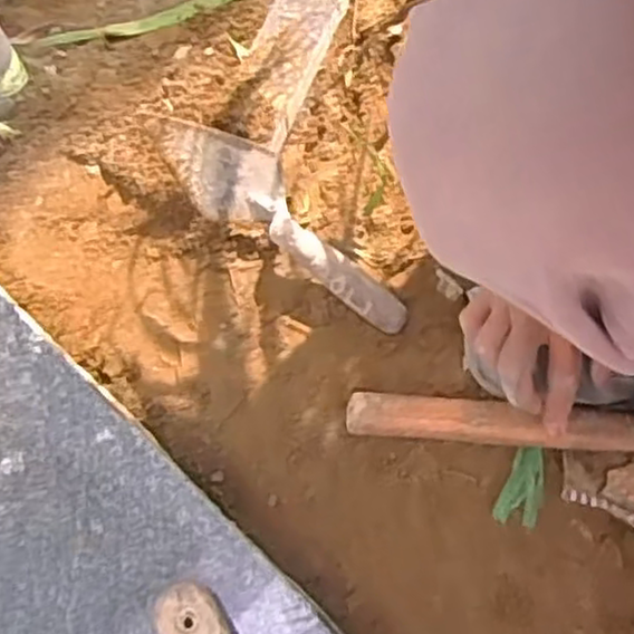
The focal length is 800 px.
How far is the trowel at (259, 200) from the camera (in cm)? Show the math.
Edge pixels: (160, 147), (404, 304)
Real span ~ 24.0 cm
Span in the image = sqrt((404 - 160)**2 + (304 - 147)**2) = 290 px
Distance from the camera = focal length * real span / span in the image = 800 * 24.0 / 290 = 66.2 cm
